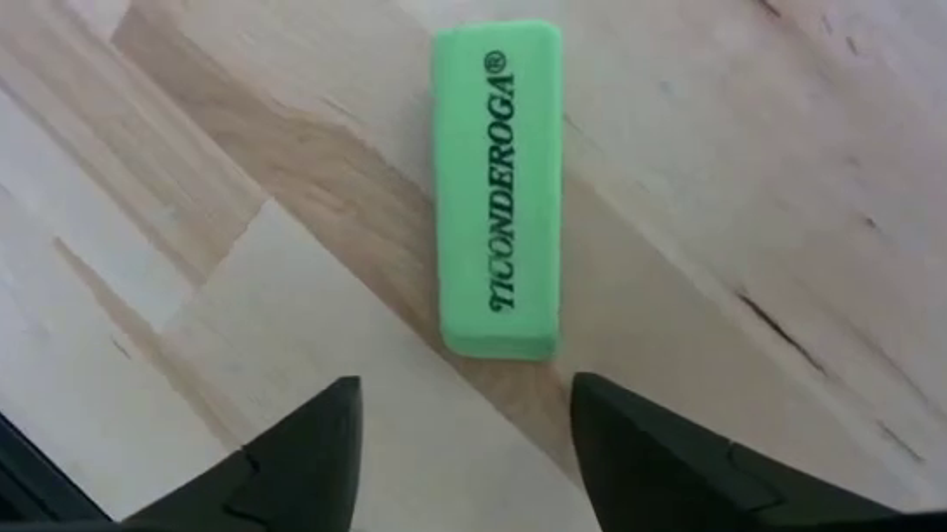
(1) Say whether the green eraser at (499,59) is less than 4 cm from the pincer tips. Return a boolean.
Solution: False
